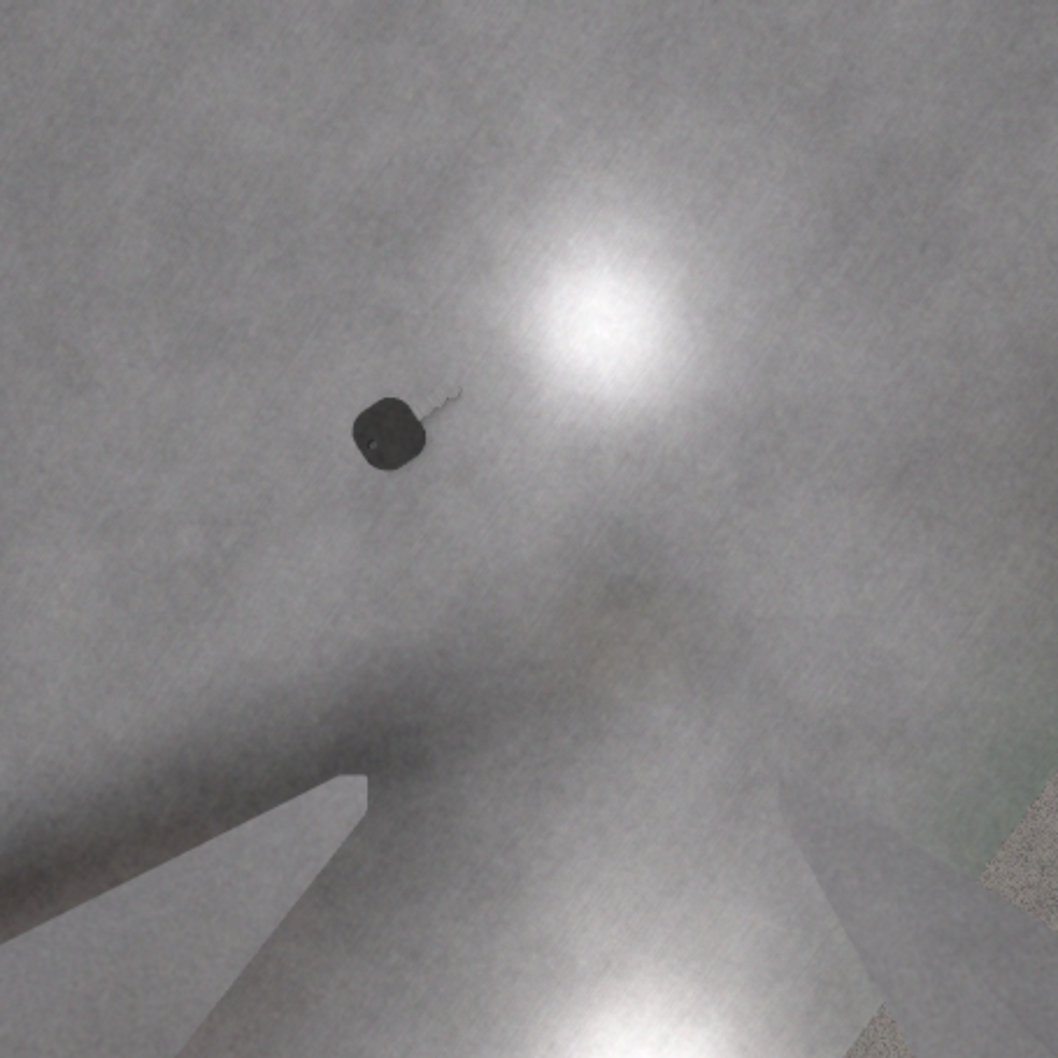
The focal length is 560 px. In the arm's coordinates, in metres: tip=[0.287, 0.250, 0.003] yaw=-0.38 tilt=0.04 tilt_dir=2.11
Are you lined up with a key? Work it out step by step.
Key: at (396, 429)
Going straight down, the gripper lands at: (590, 711)
Error right in the image ≈ -0.075 m
Error up in the image ≈ 0.110 m
Image right, in the arm's axes = (cos(yaw), sin(yaw)) = (cos(-0.38), sin(-0.38)) = (0.929, -0.371)
Image up, in the arm's axes = (-sin(yaw), cos(yaw)) = (0.371, 0.929)
Move = error right * image right + error up * image up = -0.075 * (0.929, -0.371) + 0.110 * (0.371, 0.929) = (-0.029, 0.130) m
Target = tip + move = (0.287, 0.250) + (-0.029, 0.130) = (0.258, 0.380) m
Length of the move = sqrt((-0.029)^2 + 0.130^2) = 0.133 m
Lined up (within 0.02 m)? 0.133 >= 0.02, so no
